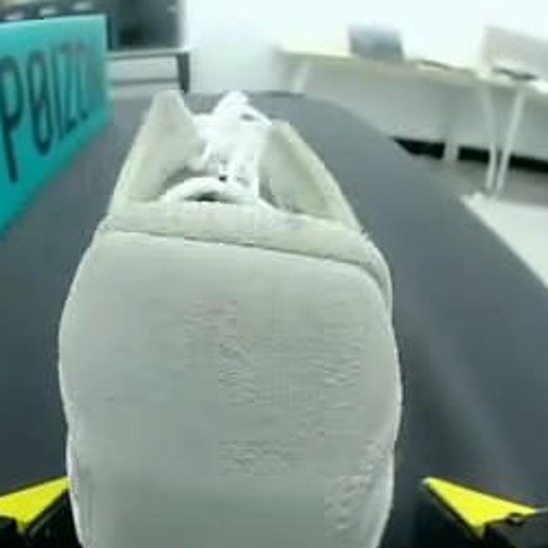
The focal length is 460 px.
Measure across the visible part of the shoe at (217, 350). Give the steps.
Physical span ≈ 4.7 cm
Edges: (61, 333), (400, 371)
Span in the image = √((400 − 61)² + (371 − 333)²) = 341 px
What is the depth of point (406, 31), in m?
2.559
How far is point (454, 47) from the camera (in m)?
2.618
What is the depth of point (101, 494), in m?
0.063
